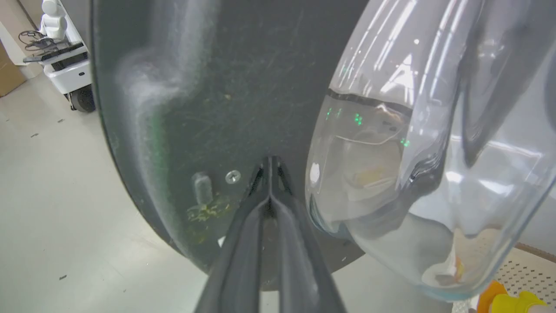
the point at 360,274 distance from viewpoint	0.52 metres
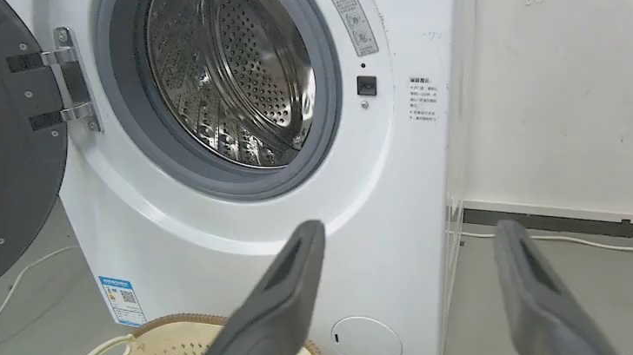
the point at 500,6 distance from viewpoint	0.84 metres
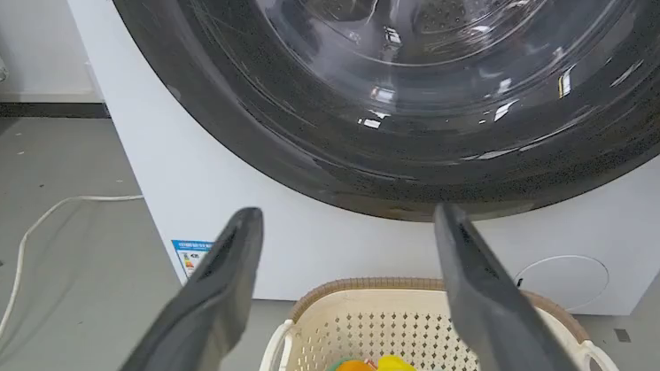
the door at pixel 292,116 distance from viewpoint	0.38 metres
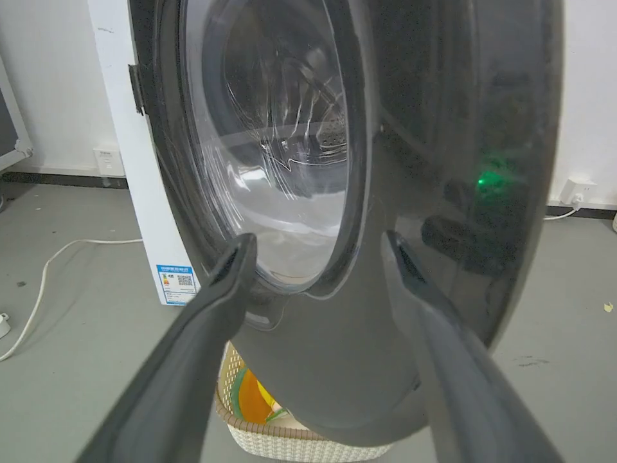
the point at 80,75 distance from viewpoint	0.93 metres
